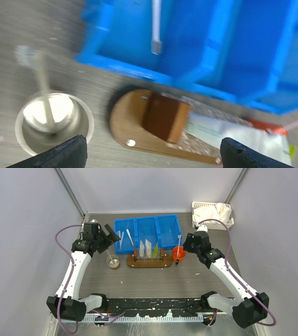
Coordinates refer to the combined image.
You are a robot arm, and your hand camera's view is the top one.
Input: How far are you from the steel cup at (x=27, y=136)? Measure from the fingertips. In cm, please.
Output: 18.4
